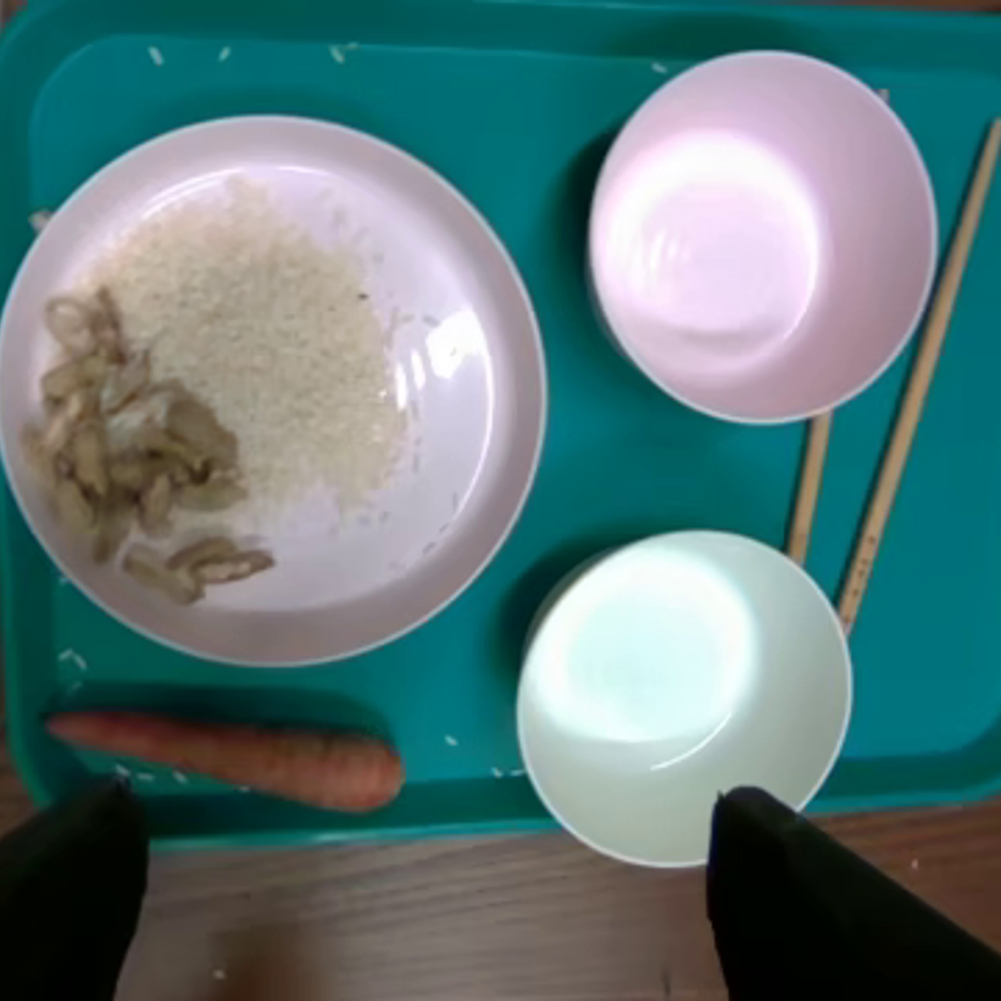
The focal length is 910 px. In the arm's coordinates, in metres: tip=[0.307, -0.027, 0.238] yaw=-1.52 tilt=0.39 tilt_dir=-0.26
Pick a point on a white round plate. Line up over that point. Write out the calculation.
White round plate: at (376, 565)
Spot straight below the gripper: (347, 537)
Offset right in the image: about 0.010 m
Offset up in the image: about -0.011 m
Image right, in the arm's axes = (cos(yaw), sin(yaw)) = (cos(-1.52), sin(-1.52)) = (0.051, -0.999)
Image up, in the arm's axes = (-sin(yaw), cos(yaw)) = (0.999, 0.051)
Move = offset right * image right + offset up * image up = 0.010 * (0.051, -0.999) + (-0.011) * (0.999, 0.051) = (-0.010, -0.011) m
Target = tip + move = (0.307, -0.027) + (-0.010, -0.011) = (0.297, -0.038) m
Distance to move = sqrt((-0.010)^2 + (-0.011)^2) = 0.015 m
Lined up to begin with (within 0.02 m)? 0.015 < 0.02, so yes
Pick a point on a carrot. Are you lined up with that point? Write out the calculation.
Carrot: at (321, 768)
Spot straight below the gripper: (347, 537)
Offset right in the image: about -0.010 m
Offset up in the image: about -0.081 m
Image right, in the arm's axes = (cos(yaw), sin(yaw)) = (cos(-1.52), sin(-1.52)) = (0.051, -0.999)
Image up, in the arm's axes = (-sin(yaw), cos(yaw)) = (0.999, 0.051)
Move = offset right * image right + offset up * image up = -0.010 * (0.051, -0.999) + (-0.081) * (0.999, 0.051) = (-0.081, 0.006) m
Target = tip + move = (0.307, -0.027) + (-0.081, 0.006) = (0.226, -0.021) m
Distance to move = sqrt((-0.081)^2 + 0.006^2) = 0.081 m
Lined up (within 0.02 m)? 0.081 >= 0.02, so no
